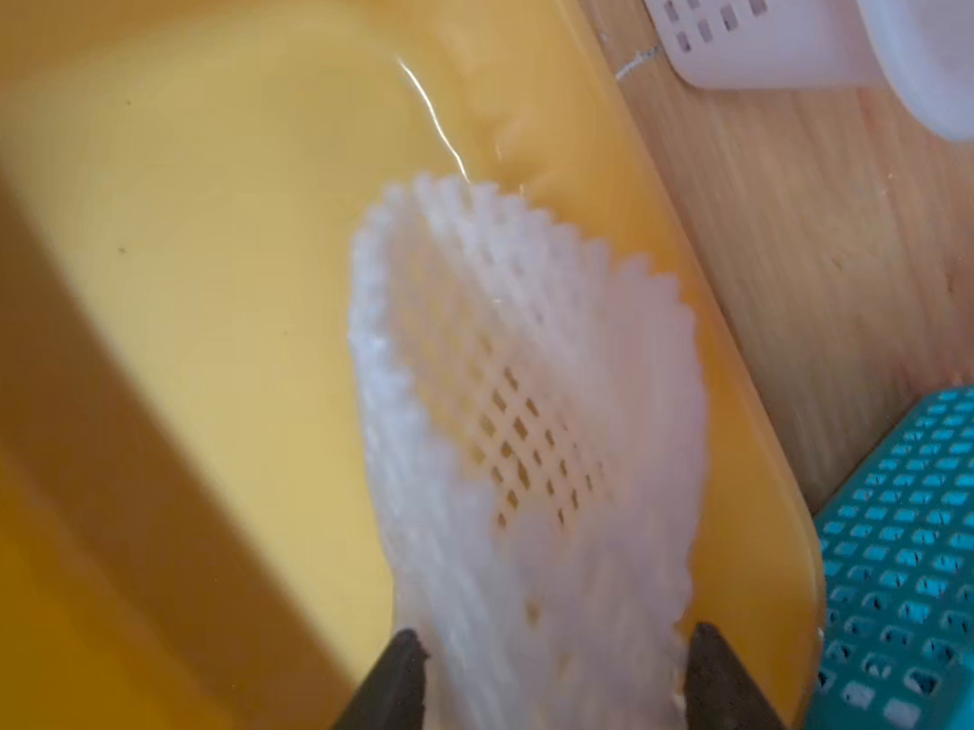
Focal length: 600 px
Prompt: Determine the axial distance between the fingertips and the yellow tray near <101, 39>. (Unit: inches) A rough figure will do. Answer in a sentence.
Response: The remaining forward travel before the fingers are even with the yellow tray near <101, 39> is 3 in.

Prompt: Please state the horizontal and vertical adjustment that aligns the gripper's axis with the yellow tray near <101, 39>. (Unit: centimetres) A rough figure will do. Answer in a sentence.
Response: The in-plane displacement from the gripper axis to the yellow tray near <101, 39> amounts to 11 cm left and 8 cm up.

